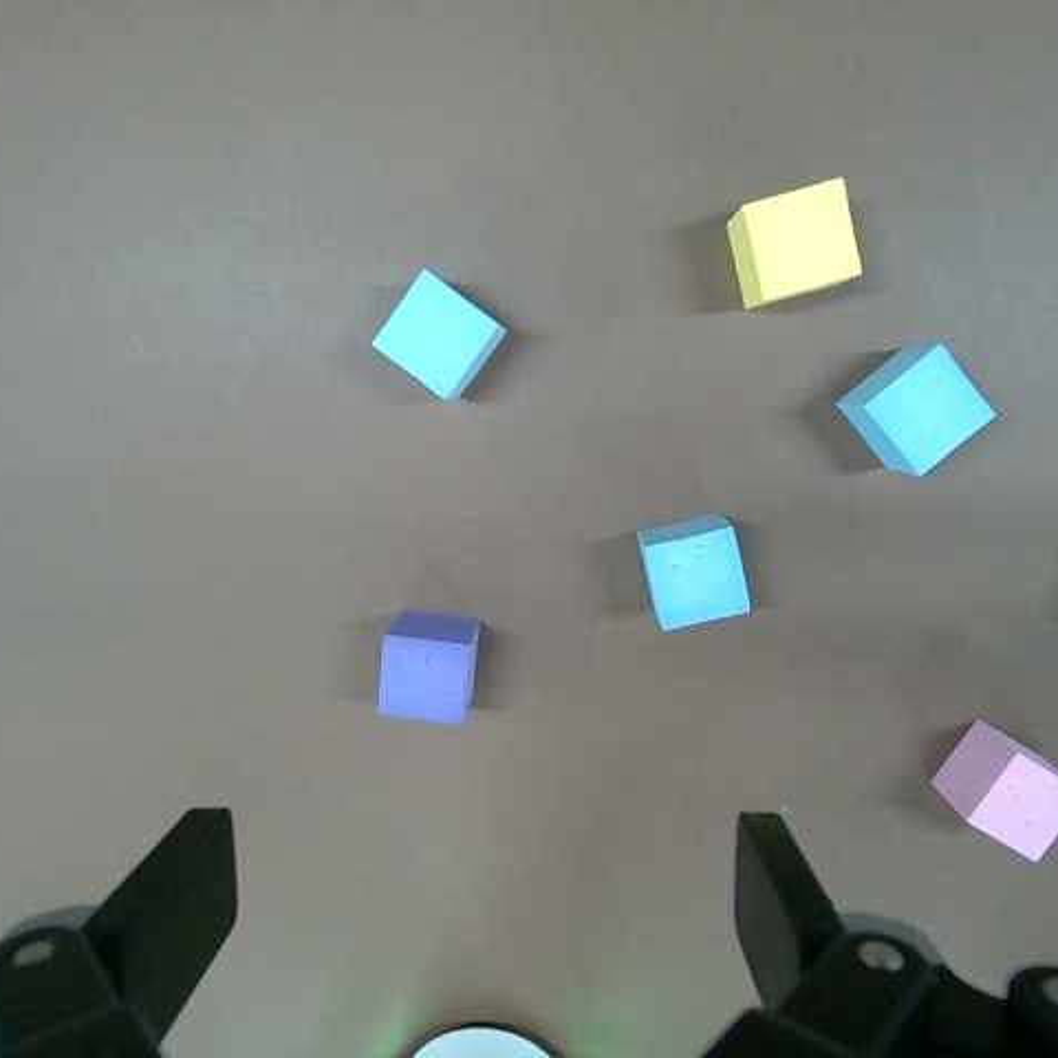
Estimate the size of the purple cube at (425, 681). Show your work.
True span ≈ 7.9 cm
Edges: (421, 720), (434, 613)
Span in pixels = sqrt((434 - 421)^2 + (720 - 613)^2) = 108 px
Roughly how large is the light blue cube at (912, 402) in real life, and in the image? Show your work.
True span ≈ 7.0 cm
Edges: (883, 366), (951, 450)
Span in pixels = sqrt((951 - 883)^2 + (450 - 366)^2) = 108 px
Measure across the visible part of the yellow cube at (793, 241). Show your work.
True span ≈ 6.1 cm
Edges: (780, 194), (807, 292)
Span in pixels = sqrt((807 - 780)^2 + (292 - 194)^2) = 102 px
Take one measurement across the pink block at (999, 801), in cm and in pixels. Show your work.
True span ≈ 6.2 cm
Edges: (981, 827), (1034, 754)
Span in pixels = sqrt((1034 - 981)^2 + (827 - 754)^2) = 90 px
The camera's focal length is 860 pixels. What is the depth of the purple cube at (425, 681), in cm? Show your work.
Distance from the camera = focal length * true span / span in pixels = 860 * 7.9 / 108 = 62.9 cm
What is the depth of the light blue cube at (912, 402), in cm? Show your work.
Distance from the camera = focal length * true span / span in pixels = 860 * 7.0 / 108 = 55.7 cm
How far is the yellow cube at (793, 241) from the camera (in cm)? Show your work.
Distance from the camera = focal length * true span / span in pixels = 860 * 6.1 / 102 = 51.4 cm
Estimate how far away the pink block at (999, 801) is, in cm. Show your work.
Distance from the camera = focal length * true span / span in pixels = 860 * 6.2 / 90 = 59.2 cm
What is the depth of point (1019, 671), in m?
0.63
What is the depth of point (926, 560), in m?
0.62
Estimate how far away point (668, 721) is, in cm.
65.0
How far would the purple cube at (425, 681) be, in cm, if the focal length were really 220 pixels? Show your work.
Distance from the camera = focal length * true span / span in pixels = 220 * 7.9 / 108 = 16.1 cm
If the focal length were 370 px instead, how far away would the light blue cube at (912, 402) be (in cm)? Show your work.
Distance from the camera = focal length * true span / span in pixels = 370 * 7.0 / 108 = 24.0 cm
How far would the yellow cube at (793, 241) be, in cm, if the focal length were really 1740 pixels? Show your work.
Distance from the camera = focal length * true span / span in pixels = 1740 * 6.1 / 102 = 104.1 cm
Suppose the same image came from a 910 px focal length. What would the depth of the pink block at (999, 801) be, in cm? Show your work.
Distance from the camera = focal length * true span / span in pixels = 910 * 6.2 / 90 = 62.7 cm
